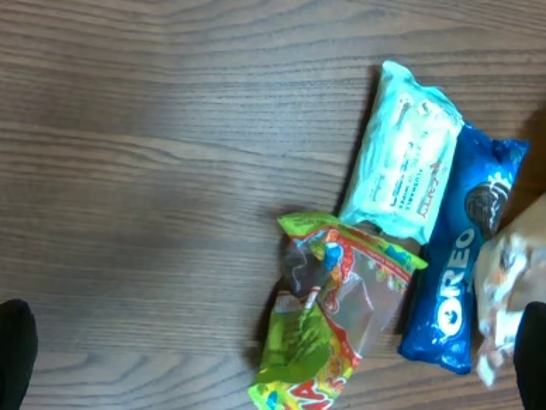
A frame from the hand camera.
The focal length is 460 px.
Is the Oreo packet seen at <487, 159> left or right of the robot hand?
right
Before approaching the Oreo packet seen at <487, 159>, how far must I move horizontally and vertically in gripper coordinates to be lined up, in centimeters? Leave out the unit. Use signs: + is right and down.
[16.5, 7.5]
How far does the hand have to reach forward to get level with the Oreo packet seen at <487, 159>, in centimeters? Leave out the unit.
24.0
